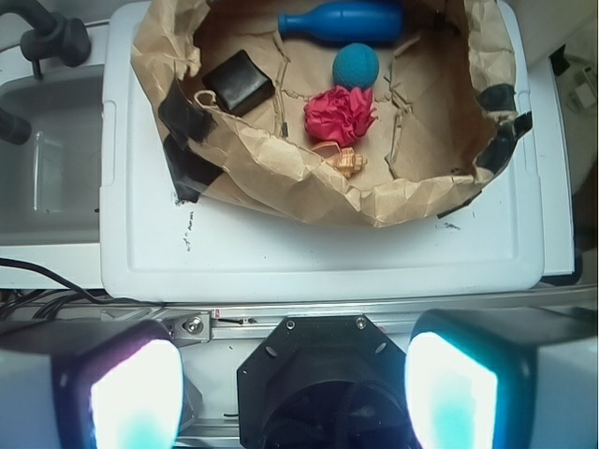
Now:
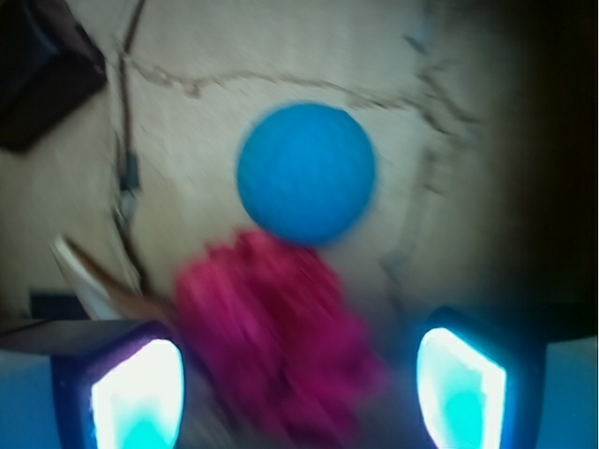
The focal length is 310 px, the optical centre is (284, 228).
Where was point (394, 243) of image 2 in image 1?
[389, 149]
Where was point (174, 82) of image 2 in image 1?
[299, 97]
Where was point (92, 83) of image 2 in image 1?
[271, 96]
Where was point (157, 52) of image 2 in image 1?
[292, 86]
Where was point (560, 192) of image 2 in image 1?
[451, 125]
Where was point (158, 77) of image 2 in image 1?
[293, 95]
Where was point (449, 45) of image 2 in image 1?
[400, 78]
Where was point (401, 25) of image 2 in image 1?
[381, 72]
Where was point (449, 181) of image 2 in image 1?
[406, 125]
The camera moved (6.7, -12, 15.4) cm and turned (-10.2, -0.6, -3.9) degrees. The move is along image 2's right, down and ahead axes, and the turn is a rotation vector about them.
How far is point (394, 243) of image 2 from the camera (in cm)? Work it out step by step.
In image 1: (389, 149)
Lens distortion: small
With the camera's turn undone = (389, 149) rotated by (10.2, 0.6, 3.9) degrees = (407, 95)
Parallax in y = 95 − 243 = -148 px
Pixels from centre = 95 − 228 = -133 px
Depth = (focal length × move down − pixels from centre × move ahead) ÷ parallax = (310 × (-12) − (-133) × 15.4) ÷ (-148) = (-3720 − (-2048.2)) ÷ (-148) = -1671.8 ÷ (-148) = 11.3 cm
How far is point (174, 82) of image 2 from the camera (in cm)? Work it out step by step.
In image 1: (299, 97)
Lens distortion: small
With the camera's turn undone = (299, 97) rotated by (10.2, 0.6, 3.9) degrees = (316, 27)
Parallax in x = 316 − 174 = 142 px
Pixels from centre = 316 − 284 = 32 px
Depth = (focal length × move right − pixels from centre × move ahead) ÷ parallax = (310 × 6.7 − 32 × 15.4) ÷ 142 = (2077 − 492.8) ÷ 142 = 1584.2 ÷ 142 = 11.2 cm
